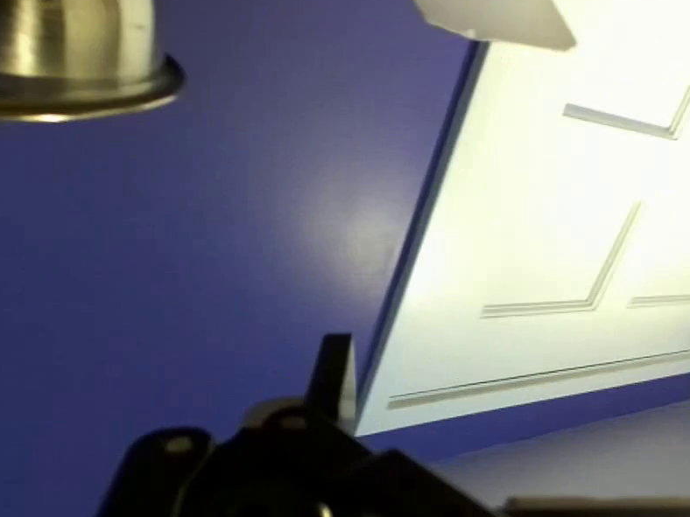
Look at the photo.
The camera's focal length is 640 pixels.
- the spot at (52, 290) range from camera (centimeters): 57.0
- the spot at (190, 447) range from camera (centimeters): 10.9
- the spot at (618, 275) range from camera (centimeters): 106.3
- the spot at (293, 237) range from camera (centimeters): 67.2
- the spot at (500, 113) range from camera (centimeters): 76.1
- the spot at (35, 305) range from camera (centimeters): 56.7
